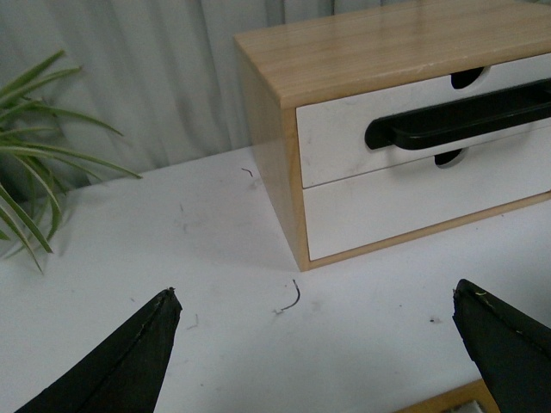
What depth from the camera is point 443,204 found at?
38.7cm

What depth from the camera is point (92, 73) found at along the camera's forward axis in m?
0.496

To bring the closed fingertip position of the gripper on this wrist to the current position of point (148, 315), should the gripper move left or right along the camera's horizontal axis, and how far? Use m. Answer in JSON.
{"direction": "left", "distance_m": 0.040}

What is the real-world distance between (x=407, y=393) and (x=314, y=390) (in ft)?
0.251

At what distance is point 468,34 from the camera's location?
334 millimetres

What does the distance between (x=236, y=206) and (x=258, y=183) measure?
62 millimetres

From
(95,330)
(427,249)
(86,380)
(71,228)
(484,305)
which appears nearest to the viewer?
(86,380)

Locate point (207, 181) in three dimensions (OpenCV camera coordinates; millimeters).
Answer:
(-111, -49, 567)

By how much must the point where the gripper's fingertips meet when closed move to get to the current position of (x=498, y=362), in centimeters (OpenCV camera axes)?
(4.6, 1.5, -1.9)

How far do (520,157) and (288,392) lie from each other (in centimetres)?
34.4

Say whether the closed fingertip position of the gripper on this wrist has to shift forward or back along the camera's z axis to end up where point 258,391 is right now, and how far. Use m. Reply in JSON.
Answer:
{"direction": "forward", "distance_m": 0.196}

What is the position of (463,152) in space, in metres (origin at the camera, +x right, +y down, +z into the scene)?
(0.190, -0.059, 0.344)

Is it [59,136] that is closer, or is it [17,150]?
[17,150]

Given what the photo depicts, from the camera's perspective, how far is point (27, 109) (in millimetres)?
483

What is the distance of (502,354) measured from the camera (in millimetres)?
82

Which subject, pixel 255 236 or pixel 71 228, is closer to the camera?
pixel 255 236

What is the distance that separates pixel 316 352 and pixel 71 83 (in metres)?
0.494

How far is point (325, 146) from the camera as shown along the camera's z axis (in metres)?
0.296

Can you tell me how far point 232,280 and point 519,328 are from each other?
13.51 inches

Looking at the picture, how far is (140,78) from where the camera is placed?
20.40 inches

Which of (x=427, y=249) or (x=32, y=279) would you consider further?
(x=32, y=279)

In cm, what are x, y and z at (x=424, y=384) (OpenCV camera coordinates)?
(12.5, 14.5, 28.6)

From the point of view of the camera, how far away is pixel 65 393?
0.063m

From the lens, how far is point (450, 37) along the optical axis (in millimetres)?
336

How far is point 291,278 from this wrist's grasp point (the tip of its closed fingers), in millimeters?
295

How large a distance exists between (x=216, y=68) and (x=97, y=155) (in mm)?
245

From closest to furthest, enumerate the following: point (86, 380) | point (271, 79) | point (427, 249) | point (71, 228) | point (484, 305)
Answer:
1. point (86, 380)
2. point (484, 305)
3. point (271, 79)
4. point (427, 249)
5. point (71, 228)
